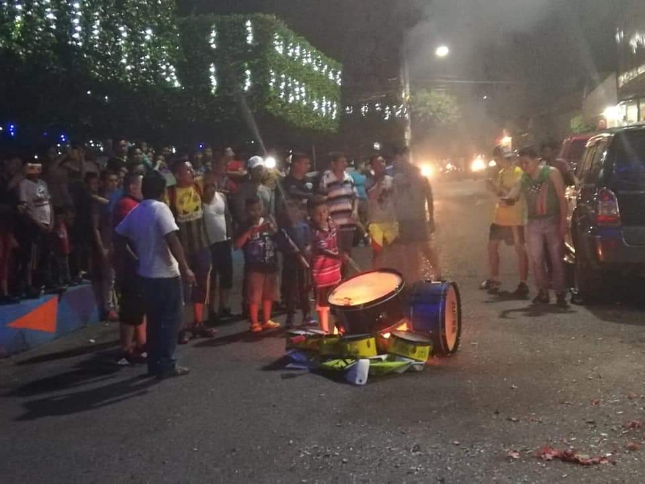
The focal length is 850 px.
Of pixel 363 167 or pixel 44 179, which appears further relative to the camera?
pixel 363 167

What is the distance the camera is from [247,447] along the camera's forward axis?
5.11 metres

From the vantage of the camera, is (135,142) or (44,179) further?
(135,142)

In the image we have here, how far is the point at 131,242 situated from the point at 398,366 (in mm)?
2516

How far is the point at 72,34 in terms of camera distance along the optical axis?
1605 cm

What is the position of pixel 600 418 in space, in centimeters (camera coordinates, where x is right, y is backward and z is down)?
(173, -530, 109)

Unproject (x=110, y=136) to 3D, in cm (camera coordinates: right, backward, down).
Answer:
(-509, -2050, -252)

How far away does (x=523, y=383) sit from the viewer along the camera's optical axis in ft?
20.3

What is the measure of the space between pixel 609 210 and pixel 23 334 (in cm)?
611

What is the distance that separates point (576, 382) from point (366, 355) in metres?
1.59

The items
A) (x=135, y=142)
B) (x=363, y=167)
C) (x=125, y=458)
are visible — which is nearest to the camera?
(x=125, y=458)

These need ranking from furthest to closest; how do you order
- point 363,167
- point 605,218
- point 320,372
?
point 363,167
point 605,218
point 320,372

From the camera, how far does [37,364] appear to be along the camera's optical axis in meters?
8.05

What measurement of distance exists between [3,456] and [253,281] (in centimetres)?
392

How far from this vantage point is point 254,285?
883cm

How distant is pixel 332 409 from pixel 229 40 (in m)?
20.7

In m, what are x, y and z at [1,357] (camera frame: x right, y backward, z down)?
(-3.15, -8.37, 1.13)

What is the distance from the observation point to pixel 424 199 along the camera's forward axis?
9812mm

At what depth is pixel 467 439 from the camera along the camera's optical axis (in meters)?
5.02

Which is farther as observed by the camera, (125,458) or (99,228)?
(99,228)

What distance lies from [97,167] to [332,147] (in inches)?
1265

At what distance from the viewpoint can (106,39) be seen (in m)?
17.2

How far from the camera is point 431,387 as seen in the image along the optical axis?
20.2 ft
